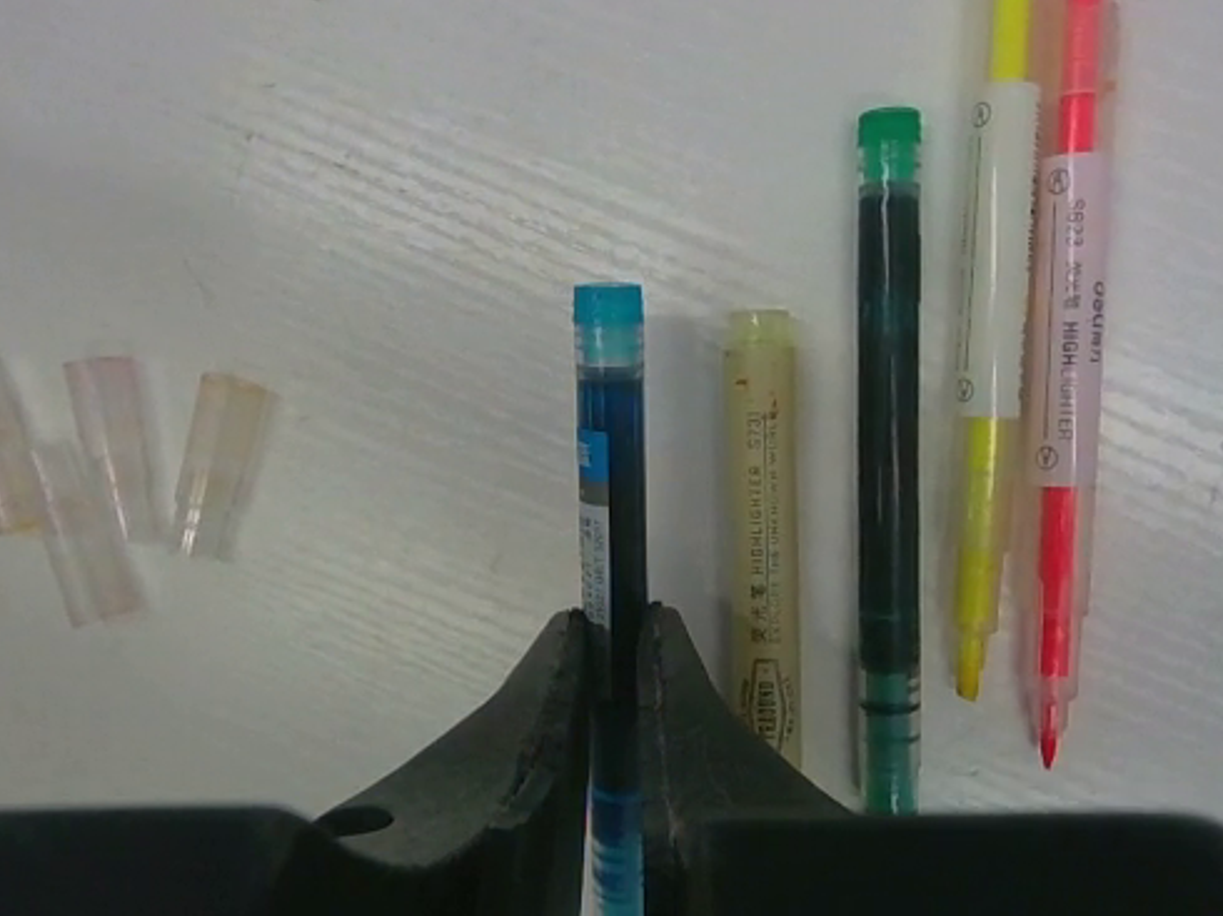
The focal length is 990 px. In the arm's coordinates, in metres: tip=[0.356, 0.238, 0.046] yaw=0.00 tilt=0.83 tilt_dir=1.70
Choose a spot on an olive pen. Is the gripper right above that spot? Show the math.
Olive pen: at (764, 522)
Spot straight below the gripper: (635, 614)
Offset right in the picture ≈ 0.022 m
Offset up in the picture ≈ 0.016 m
Picture right, in the arm's axes = (cos(yaw), sin(yaw)) = (cos(0.00), sin(0.00)) = (1.000, 0.000)
Picture up, in the arm's axes = (-sin(yaw), cos(yaw)) = (0.000, 1.000)
Move = offset right · picture right + offset up · picture up = 0.022 · (1.000, 0.000) + 0.016 · (0.000, 1.000) = (0.022, 0.016) m
Goal = tip + move = (0.356, 0.238) + (0.022, 0.016) = (0.378, 0.254) m
Length of the move = √(0.022² + 0.016²) = 0.027 m
Lined up (within 0.02 m)? 0.027 ≥ 0.02, so no
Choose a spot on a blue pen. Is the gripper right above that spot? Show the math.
Blue pen: at (607, 425)
Spot straight below the gripper: (635, 614)
Offset right in the picture ≈ 0.002 m
Offset up in the picture ≈ 0.031 m
Picture right, in the arm's axes = (cos(yaw), sin(yaw)) = (cos(0.00), sin(0.00)) = (1.000, 0.000)
Picture up, in the arm's axes = (-sin(yaw), cos(yaw)) = (0.000, 1.000)
Move = offset right · picture right + offset up · picture up = 0.002 · (1.000, 0.000) + 0.031 · (0.000, 1.000) = (0.002, 0.031) m
Goal = tip + move = (0.356, 0.238) + (0.002, 0.031) = (0.358, 0.269) m
Length of the move = √(0.002² + 0.031²) = 0.031 m
Lined up (within 0.02 m)? 0.031 ≥ 0.02, so no
